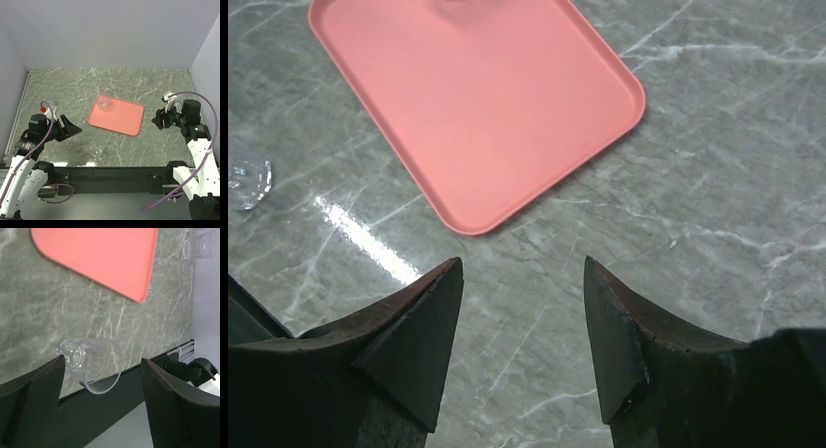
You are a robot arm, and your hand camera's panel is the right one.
What's the lateral misalignment of the tray @ [480, 103] relative to the jaws?
=> 4.8 cm to the left.
how far ahead of the gripper tips is the tray @ [480, 103] along its axis
=> Roughly 23.2 cm.
